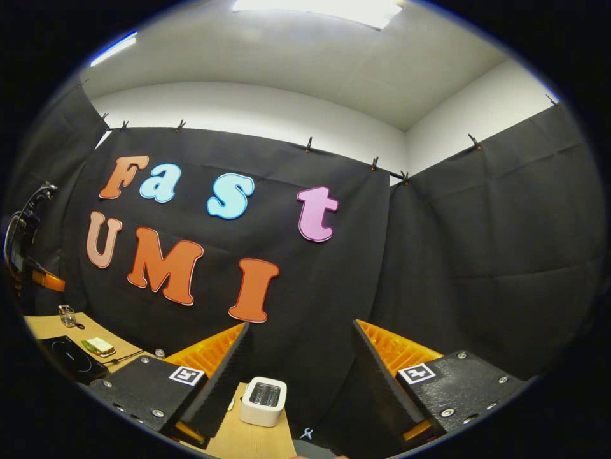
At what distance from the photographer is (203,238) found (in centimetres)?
73.3

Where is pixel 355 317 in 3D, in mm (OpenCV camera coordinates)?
(204, 387, 748)

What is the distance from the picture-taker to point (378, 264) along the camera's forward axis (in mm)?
822

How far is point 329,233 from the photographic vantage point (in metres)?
0.83

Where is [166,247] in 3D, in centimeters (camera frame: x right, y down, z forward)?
(-54.7, 6.4, 69.4)

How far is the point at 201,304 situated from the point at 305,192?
0.65 metres

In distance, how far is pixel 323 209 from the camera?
0.85 metres

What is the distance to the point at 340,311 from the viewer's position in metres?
0.75

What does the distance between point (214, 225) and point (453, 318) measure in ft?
3.22

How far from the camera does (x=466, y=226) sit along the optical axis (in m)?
0.65

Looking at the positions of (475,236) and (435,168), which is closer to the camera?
(475,236)

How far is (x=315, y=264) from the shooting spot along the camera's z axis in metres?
0.79

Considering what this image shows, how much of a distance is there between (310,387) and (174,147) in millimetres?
1401

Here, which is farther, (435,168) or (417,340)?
(435,168)

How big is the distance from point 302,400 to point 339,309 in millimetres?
542

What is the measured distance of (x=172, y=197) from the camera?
746mm
